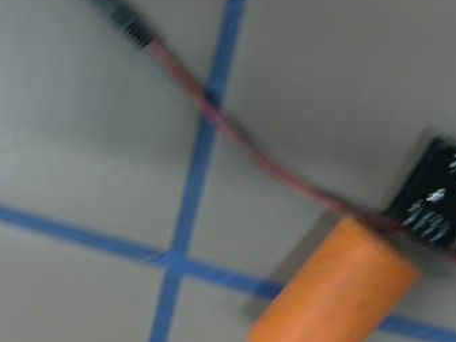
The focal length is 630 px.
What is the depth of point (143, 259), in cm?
32.4
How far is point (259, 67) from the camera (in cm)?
30.4
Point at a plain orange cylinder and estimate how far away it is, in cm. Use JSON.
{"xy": [354, 278], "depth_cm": 27.3}
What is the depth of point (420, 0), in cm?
29.7
